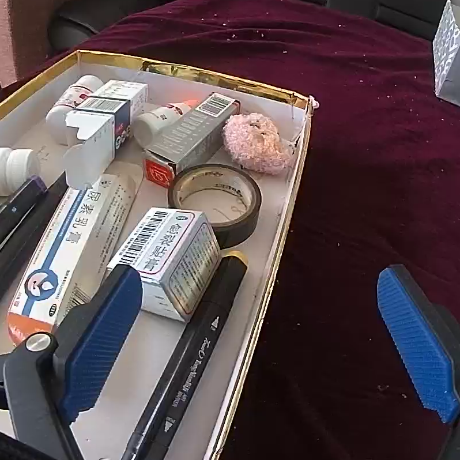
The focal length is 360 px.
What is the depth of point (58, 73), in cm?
27.4
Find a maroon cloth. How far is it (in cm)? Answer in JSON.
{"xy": [331, 449], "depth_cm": 13.0}
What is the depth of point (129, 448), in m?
0.108
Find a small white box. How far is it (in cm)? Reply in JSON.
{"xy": [174, 252], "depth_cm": 15.2}
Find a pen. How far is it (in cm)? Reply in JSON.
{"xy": [161, 418], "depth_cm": 11.9}
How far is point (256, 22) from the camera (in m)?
0.486
